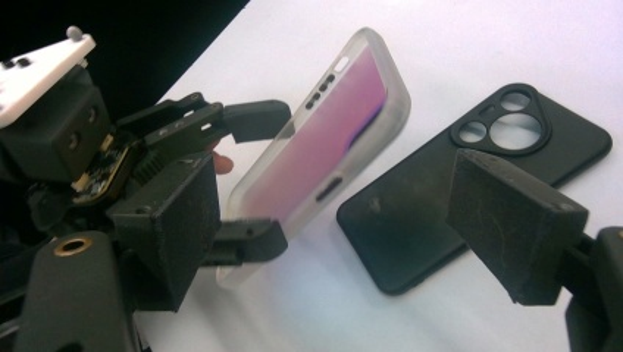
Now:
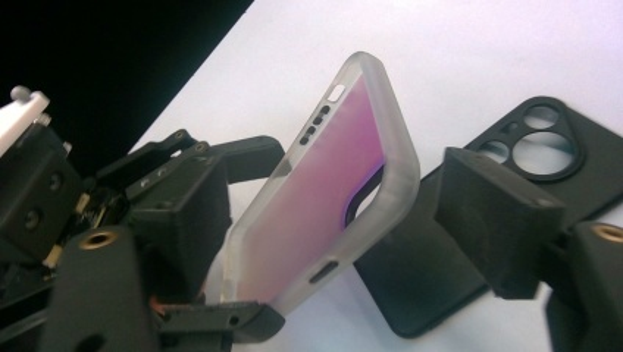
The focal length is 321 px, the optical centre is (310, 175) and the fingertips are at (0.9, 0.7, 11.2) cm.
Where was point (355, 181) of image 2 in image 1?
[358, 122]
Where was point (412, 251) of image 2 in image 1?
[398, 218]
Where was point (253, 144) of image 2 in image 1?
[264, 106]
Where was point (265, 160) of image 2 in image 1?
[273, 121]
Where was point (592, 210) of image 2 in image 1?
[557, 178]
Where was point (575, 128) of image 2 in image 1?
[543, 110]
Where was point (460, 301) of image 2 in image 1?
[441, 260]
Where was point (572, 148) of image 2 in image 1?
[540, 127]
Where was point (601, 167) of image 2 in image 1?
[564, 143]
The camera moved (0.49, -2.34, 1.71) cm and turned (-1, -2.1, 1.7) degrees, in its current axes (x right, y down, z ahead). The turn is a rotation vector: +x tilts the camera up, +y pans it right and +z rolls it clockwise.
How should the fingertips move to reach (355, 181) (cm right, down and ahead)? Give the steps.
Match in image 1: (358, 122)
Lens distortion: small
Corrected for the turn = (358, 122) rotated by (1, 2.1, -1.7) degrees = (369, 114)
Shift in y = 114 - 181 = -67 px
Pixels from centre = 114 - 175 = -61 px
Depth = (focal length * move down - pixels from centre * move ahead) / shift = (321 * (-2.34) - (-61) * 1.71) / (-67) = (-751.14 - (-104.31)) / (-67) = -646.83 / (-67) = 9.7 cm
Right of the camera = (x - centre x) * depth / focal length = (355 - 310) * 9.7 / 321 = 1.4 cm
Down from the camera = (y - centre y) * depth / focal length = (181 - 175) * 9.7 / 321 = 0.2 cm
Offset = (right, down, depth) - fingertips = (1.4, 0.2, 9.7) - (0.9, 0.7, 11.2) = (0.5, -0.5, -1.5) cm
Would the fingertips close on that exact spot? yes
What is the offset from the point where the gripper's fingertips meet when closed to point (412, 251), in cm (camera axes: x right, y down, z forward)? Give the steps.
Match in image 1: (398, 218)
Lens distortion: small
Corrected for the turn = (398, 218) rotated by (1, 2.1, -1.7) degrees = (412, 210)
Shift in y = 210 - 251 = -41 px
Pixels from centre = 210 - 175 = 35 px
Depth = (focal length * move down - pixels from centre * move ahead) / shift = (321 * (-2.34) - 35 * 1.71) / (-41) = (-751.14 - 59.85) / (-41) = -810.99 / (-41) = 19.8 cm
Right of the camera = (x - centre x) * depth / focal length = (412 - 310) * 19.8 / 321 = 6.3 cm
Down from the camera = (y - centre y) * depth / focal length = (251 - 175) * 19.8 / 321 = 4.7 cm
Offset = (right, down, depth) - fingertips = (6.3, 4.7, 19.8) - (0.9, 0.7, 11.2) = (5.4, 4.0, 8.6) cm
Would the fingertips close on that exact spot? no
